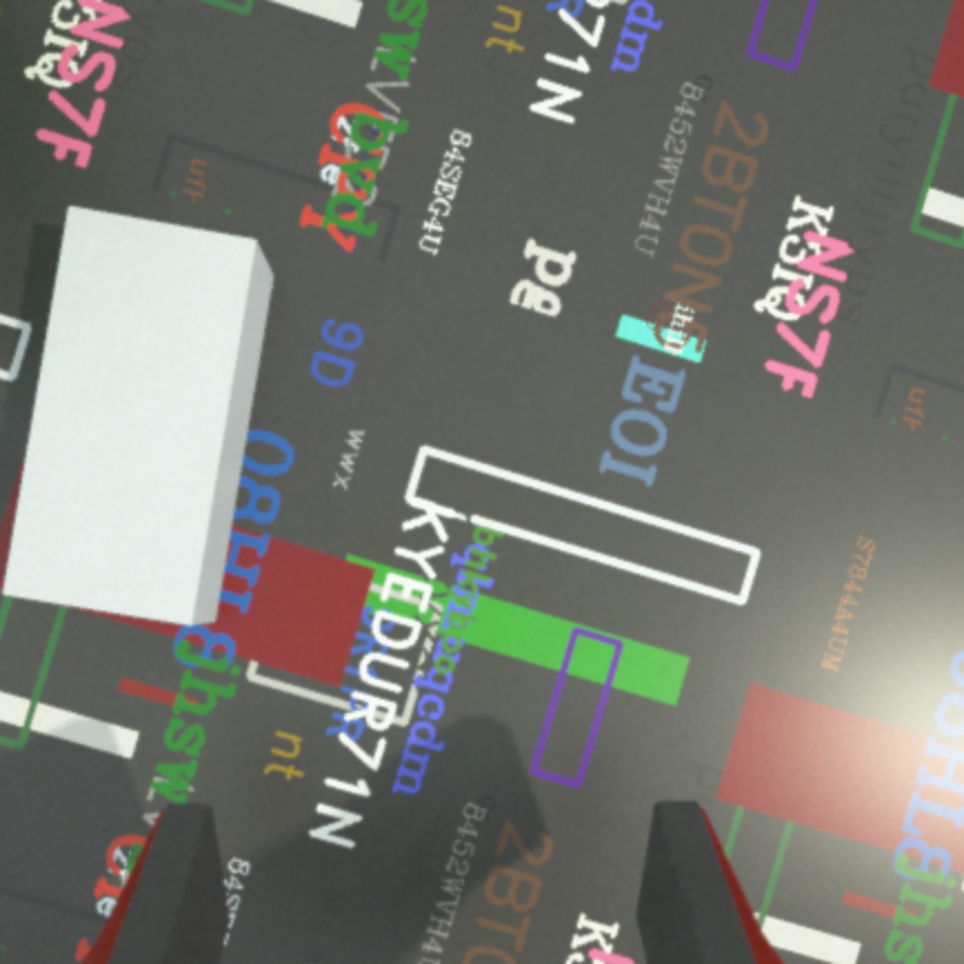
Measured at the fingertips, my distance to the block @ (141, 418) is 9.1 cm.
From the fingertips, the distance to the surface at (309, 276) comes to 11.3 cm.
To line the gripper up with the surface at (916, 705), it needs to move 9.8 cm right.
